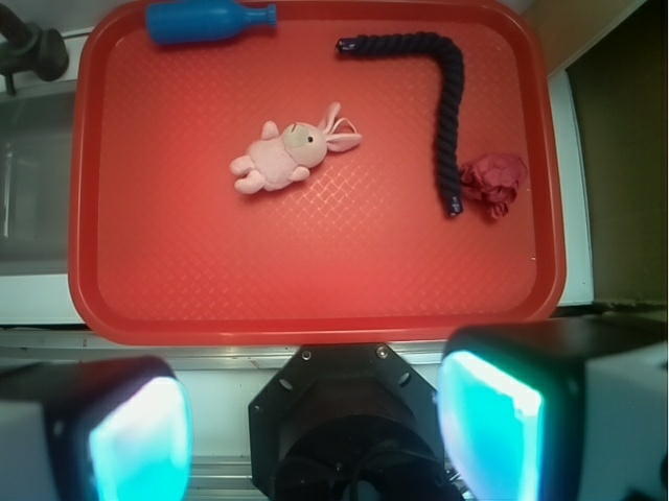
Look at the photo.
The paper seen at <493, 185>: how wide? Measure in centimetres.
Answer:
4.8 centimetres.
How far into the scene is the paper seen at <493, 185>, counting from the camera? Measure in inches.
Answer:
10.2 inches.
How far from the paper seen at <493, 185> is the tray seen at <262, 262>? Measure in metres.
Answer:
0.193 metres.
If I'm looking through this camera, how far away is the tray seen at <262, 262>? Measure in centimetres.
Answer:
29.0 centimetres.
